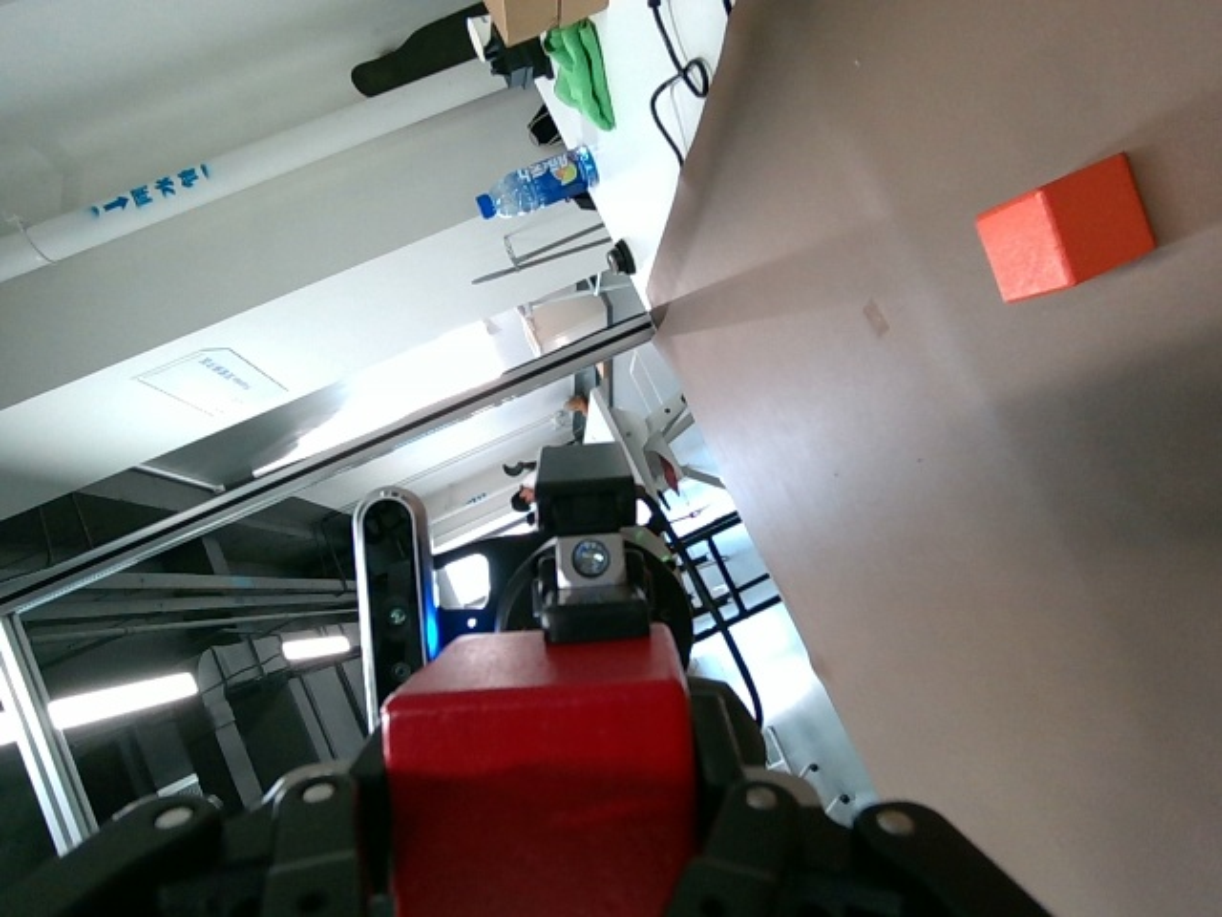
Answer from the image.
Question: How about the red block at x=1075, y=228, does it exceed 30 mm across? Reply YES or NO.
Answer: YES

Question: In this picture, how far from the camera is the red block at x=1075, y=228?
Answer: I'd say 338 mm.

